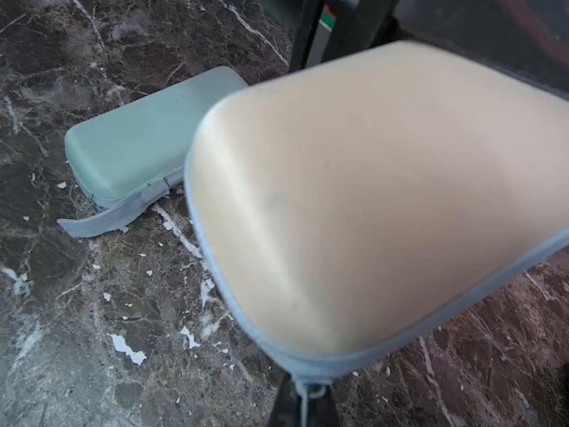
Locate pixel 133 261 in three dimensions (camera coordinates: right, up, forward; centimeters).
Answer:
(-12.5, -3.7, 26.5)

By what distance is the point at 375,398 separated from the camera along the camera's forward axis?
250 mm

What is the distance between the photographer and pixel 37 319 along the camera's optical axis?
0.779 ft

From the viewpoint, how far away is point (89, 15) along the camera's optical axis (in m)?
0.374

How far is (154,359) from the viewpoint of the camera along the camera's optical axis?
23.8 cm

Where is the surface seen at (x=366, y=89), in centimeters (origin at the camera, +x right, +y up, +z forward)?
(2.1, 2.9, 7.7)

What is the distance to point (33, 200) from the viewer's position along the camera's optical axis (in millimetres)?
273

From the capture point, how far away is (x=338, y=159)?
6.6 cm

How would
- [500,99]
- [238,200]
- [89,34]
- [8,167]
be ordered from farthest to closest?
[89,34], [8,167], [500,99], [238,200]

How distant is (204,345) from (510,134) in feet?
0.777

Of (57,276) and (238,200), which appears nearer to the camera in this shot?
(238,200)

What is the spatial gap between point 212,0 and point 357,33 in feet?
1.350

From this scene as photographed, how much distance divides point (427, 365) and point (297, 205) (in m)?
0.271

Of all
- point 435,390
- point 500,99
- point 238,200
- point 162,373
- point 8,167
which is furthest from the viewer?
point 8,167

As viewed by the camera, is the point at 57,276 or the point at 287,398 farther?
the point at 57,276

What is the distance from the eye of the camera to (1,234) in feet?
0.847

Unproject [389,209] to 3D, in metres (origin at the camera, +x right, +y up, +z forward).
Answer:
(0.022, 0.001, 0.064)

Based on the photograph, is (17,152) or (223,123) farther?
(17,152)

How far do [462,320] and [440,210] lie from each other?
0.279 m

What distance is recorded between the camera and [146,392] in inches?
8.99

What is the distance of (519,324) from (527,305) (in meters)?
0.025

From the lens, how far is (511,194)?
7.5 cm

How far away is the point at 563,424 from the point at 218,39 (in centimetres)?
51.9
